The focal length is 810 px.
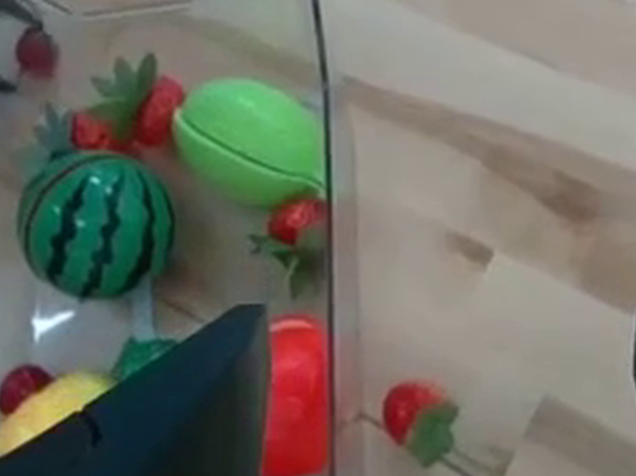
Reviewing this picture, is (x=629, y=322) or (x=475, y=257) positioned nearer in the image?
(x=629, y=322)

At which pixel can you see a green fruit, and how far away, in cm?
(250, 140), 33.4 cm

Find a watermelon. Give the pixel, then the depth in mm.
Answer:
(98, 223), 327 mm

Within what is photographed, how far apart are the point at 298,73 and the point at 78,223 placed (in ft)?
0.416

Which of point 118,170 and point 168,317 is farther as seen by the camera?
point 168,317

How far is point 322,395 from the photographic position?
298 millimetres

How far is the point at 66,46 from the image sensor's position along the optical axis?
0.425m

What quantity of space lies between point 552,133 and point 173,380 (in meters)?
0.297

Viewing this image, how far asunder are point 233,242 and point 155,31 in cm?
12.5

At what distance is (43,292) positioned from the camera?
0.384m

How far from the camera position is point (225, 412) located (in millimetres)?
84

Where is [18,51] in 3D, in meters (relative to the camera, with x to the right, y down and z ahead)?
(-0.152, -0.096, 0.428)

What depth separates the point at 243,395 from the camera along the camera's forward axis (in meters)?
0.090

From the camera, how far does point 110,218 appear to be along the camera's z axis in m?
0.328

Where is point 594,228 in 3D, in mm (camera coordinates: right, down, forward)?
(117, -4, 331)

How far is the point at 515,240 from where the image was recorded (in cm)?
33.8

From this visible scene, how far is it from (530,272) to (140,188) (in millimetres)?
163

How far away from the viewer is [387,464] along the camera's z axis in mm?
324

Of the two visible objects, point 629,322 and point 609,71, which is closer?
point 629,322
